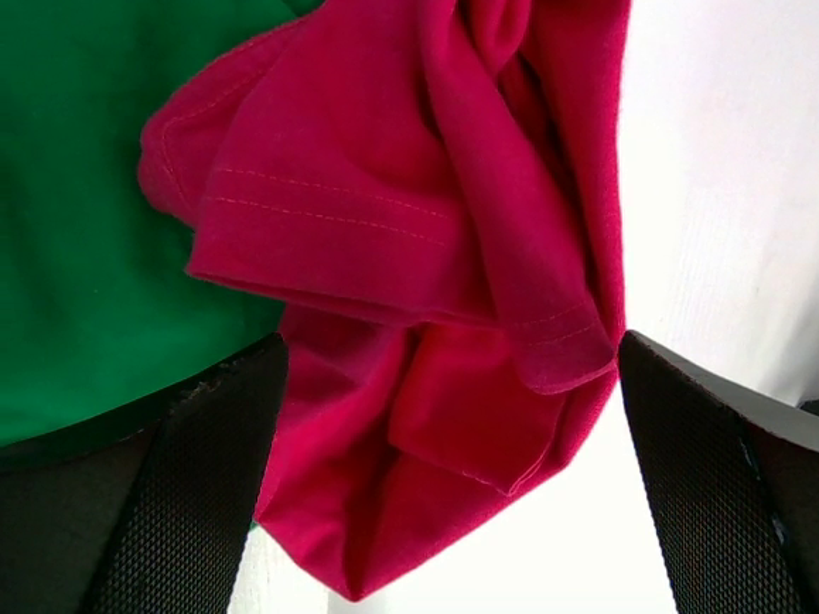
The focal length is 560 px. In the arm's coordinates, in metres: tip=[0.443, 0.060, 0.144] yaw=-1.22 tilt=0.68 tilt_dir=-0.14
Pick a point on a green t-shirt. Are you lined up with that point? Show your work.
Green t-shirt: pixel (85, 147)
Where the gripper would land if lowered straight down: (437, 335)
Error right in the picture ≈ -0.081 m
Error up in the picture ≈ 0.050 m
Picture right, in the arm's axes = (cos(yaw), sin(yaw)) = (cos(-1.22), sin(-1.22)) = (0.344, -0.939)
Picture up, in the arm's axes = (-sin(yaw), cos(yaw)) = (0.939, 0.344)
Move = error right · picture right + error up · picture up = -0.081 · (0.344, -0.939) + 0.050 · (0.939, 0.344) = (0.019, 0.093) m
Target = tip + move = (0.443, 0.060) + (0.019, 0.093) = (0.462, 0.153) m
Distance to move = √(0.019² + 0.093²) = 0.095 m
Lined up (within 0.02 m)? 0.095 ≥ 0.02, so no
